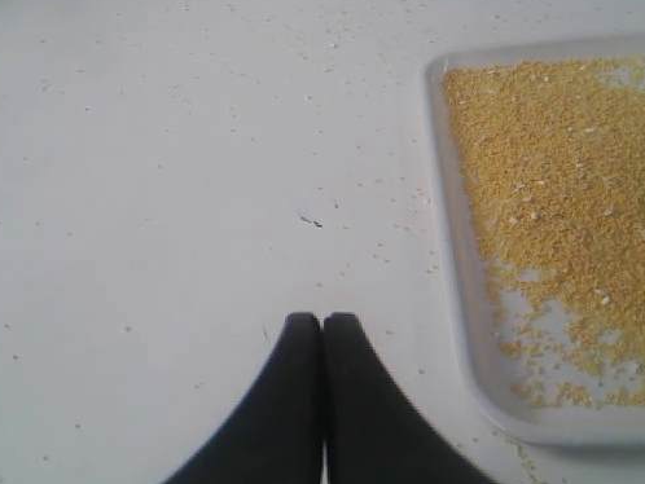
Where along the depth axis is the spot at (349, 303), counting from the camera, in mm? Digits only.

293

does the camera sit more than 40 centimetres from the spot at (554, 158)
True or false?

false

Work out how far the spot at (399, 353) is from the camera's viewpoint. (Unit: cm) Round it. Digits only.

27

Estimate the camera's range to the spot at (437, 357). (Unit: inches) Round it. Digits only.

11

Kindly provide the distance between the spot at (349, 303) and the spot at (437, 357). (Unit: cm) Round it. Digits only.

5

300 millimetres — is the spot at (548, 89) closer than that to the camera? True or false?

false

